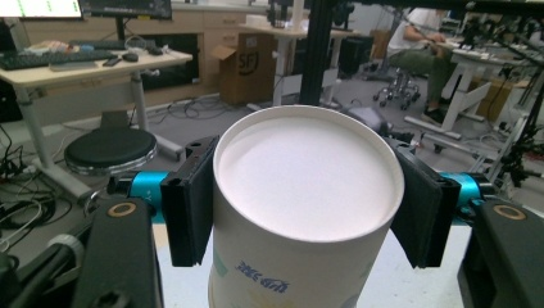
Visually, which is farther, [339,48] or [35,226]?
[339,48]

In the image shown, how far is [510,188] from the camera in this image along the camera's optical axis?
1529 millimetres

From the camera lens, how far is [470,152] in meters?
2.026

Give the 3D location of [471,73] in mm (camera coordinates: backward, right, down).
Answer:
(-2187, 1578, -633)

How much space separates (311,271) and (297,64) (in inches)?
102.21

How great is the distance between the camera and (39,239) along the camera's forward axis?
1160mm

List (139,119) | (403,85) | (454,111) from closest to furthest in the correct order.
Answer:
(139,119), (454,111), (403,85)

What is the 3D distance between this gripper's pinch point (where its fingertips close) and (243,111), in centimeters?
251.6

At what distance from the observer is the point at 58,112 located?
1.450 meters

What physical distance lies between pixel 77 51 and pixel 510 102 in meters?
3.560

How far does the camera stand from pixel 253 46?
2443 mm

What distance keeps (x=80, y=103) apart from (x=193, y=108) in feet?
3.547

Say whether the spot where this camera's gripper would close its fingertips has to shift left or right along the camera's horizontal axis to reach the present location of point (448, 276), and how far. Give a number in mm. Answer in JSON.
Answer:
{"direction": "right", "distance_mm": 241}

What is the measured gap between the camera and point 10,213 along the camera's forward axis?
4.101ft

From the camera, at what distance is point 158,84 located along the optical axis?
2469 mm

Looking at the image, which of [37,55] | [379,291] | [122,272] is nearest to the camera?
[122,272]

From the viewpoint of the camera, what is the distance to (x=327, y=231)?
74 millimetres

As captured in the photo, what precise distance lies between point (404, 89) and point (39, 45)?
3297mm

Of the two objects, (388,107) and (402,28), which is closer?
(402,28)

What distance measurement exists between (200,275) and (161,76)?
7.949 feet

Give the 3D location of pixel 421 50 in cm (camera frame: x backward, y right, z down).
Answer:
(-264.3, 142.6, -98.4)

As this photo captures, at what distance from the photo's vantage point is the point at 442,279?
389 millimetres

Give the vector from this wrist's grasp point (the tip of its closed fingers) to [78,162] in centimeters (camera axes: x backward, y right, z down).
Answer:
(-84.0, -67.6, 2.2)

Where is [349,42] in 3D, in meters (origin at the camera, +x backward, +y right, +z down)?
(-3.874, 1.080, -1.545)

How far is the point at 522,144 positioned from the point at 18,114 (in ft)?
10.443

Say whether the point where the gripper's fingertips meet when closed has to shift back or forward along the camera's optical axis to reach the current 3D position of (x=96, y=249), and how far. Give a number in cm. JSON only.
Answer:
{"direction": "back", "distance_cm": 5.8}
